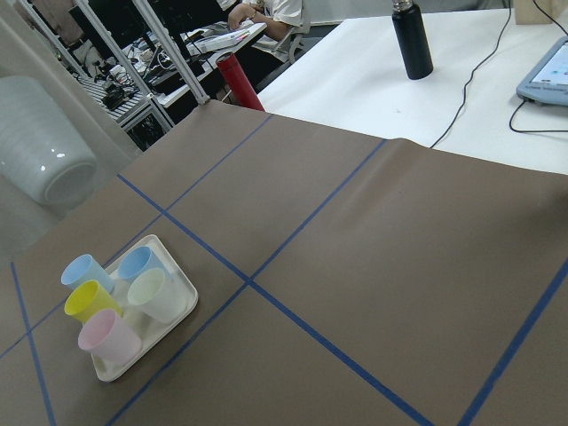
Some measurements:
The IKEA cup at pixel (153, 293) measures 6.7 cm across.
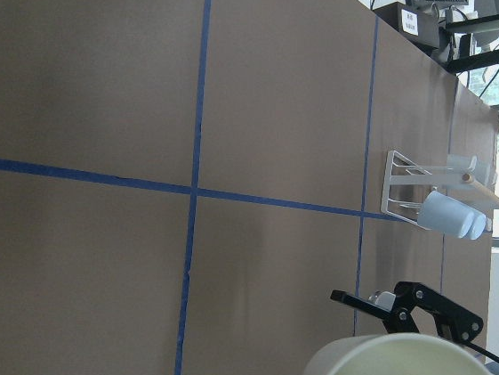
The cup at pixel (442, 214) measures 10.0 cm across.
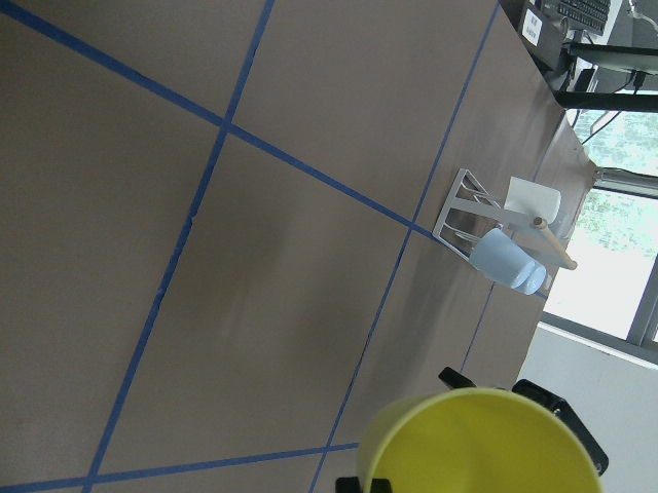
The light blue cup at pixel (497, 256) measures 9.7 cm across.
